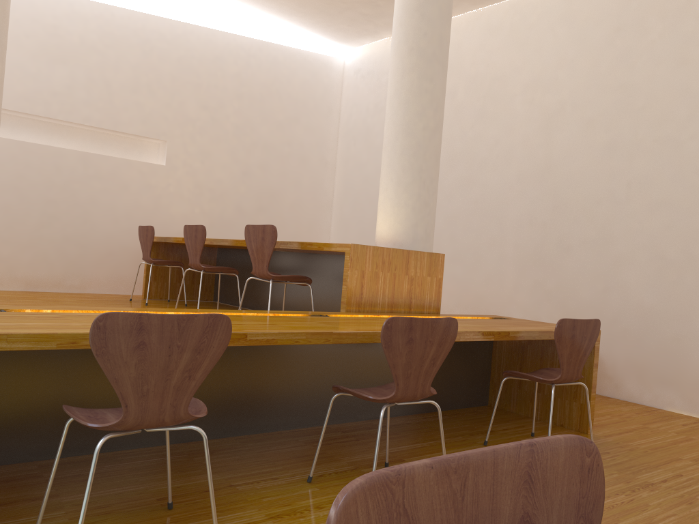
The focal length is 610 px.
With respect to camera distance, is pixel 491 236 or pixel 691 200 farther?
pixel 491 236

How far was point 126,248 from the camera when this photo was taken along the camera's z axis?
6194 millimetres

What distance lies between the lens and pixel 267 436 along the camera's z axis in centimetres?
294

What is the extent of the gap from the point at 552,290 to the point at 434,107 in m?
1.98

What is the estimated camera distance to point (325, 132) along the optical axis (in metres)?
7.67

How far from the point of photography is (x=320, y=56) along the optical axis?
24.8 ft

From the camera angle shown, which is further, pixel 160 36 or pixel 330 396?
pixel 160 36

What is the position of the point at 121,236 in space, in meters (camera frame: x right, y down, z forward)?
(-2.32, -0.26, 6.16)

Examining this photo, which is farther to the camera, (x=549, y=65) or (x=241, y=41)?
(x=241, y=41)

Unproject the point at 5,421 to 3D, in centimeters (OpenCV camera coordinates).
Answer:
(-130, 61, 229)

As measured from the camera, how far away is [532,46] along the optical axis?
5542mm

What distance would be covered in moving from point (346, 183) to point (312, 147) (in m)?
0.62

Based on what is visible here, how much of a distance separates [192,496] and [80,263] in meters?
4.39

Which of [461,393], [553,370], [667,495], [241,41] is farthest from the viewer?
[241,41]

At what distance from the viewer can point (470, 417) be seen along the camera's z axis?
12.0 ft

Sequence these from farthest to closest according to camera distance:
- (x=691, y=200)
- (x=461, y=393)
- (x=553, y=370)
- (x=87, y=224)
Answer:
(x=87, y=224)
(x=691, y=200)
(x=461, y=393)
(x=553, y=370)

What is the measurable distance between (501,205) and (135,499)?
4422 millimetres

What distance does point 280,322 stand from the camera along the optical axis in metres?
2.49

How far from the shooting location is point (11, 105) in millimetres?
5501

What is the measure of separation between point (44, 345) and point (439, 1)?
3.64 metres

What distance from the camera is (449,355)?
380cm

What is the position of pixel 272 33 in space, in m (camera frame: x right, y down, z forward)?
(-0.92, -2.74, 7.27)

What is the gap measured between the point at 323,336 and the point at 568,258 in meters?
3.44
